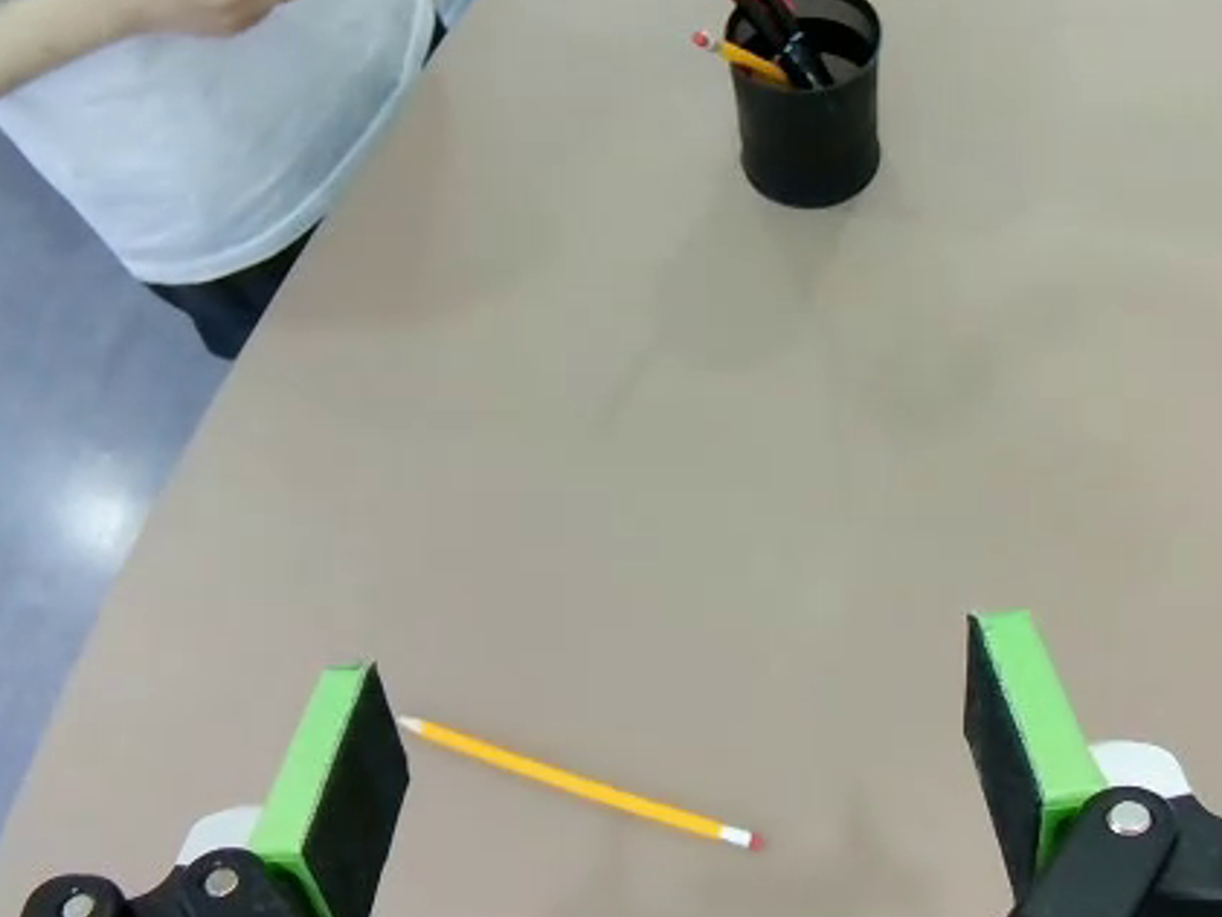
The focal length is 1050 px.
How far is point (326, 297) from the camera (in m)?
0.618
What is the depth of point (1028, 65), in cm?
61.6
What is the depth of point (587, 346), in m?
0.574
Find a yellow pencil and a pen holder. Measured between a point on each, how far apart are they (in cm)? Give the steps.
Yellow pencil: at (431, 729), depth ≈ 48.2 cm
Pen holder: at (811, 140), depth ≈ 54.1 cm
Offset across the image ≈ 35.1 cm
Depth offset = 54.1 - 48.2 = 5.9 cm
Distance = √(offset across the image² + depth offset²) = √(35.1² + 5.9²) = 35.6 cm
